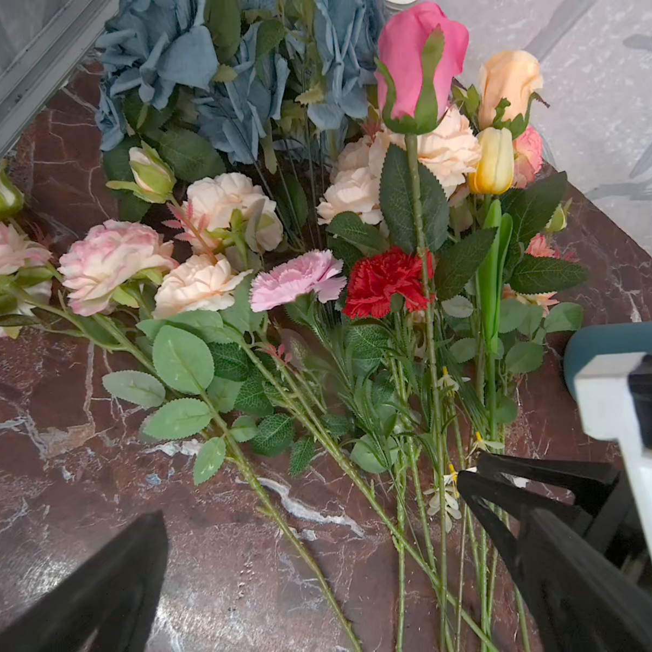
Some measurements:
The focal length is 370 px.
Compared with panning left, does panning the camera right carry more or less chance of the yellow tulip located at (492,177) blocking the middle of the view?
more
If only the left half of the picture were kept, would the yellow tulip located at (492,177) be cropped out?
yes
